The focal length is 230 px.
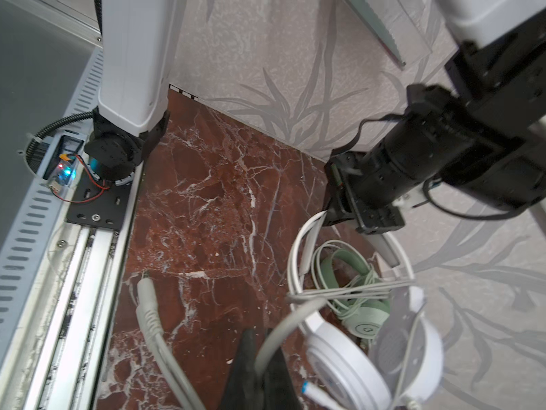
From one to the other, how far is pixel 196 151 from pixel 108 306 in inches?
12.42

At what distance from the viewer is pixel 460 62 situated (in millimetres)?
192

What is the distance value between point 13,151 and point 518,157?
1.858 ft

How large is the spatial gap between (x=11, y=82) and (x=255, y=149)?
0.461 m

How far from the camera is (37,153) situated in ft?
1.030

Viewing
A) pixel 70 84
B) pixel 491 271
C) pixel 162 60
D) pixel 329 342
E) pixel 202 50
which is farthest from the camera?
pixel 491 271

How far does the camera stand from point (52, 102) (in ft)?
1.151

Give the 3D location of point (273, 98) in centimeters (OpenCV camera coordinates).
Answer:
(-0.3, -28.8, 67.1)

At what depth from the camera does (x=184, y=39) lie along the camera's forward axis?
1.692 ft

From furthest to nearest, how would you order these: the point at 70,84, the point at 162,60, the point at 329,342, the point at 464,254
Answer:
the point at 464,254 → the point at 70,84 → the point at 329,342 → the point at 162,60

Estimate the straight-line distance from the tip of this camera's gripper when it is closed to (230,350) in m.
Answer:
0.340

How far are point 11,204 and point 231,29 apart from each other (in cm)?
50.1

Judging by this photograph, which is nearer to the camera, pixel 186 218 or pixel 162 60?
pixel 162 60

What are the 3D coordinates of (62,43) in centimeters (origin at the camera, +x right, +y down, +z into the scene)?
(-38.9, -28.0, 39.8)

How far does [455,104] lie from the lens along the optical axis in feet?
0.618

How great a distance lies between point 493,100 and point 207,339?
414 mm

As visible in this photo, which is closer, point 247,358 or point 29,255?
point 247,358

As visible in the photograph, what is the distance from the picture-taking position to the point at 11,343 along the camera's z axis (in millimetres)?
233

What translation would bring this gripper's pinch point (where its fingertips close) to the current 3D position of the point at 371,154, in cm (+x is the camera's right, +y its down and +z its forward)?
(11.0, -10.0, 15.6)

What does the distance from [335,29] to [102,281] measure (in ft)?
2.133

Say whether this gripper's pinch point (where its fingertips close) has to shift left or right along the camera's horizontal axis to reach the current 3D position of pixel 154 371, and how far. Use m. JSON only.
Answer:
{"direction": "left", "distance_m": 0.156}

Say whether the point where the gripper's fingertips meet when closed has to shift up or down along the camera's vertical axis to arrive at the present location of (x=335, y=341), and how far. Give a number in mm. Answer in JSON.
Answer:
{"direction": "down", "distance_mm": 85}

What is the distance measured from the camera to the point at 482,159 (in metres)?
0.211

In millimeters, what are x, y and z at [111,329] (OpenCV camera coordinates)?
(-218, 157, 293)

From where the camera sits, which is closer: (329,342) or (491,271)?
(329,342)

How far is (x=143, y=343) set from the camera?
0.308m

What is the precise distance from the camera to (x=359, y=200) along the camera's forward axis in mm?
271
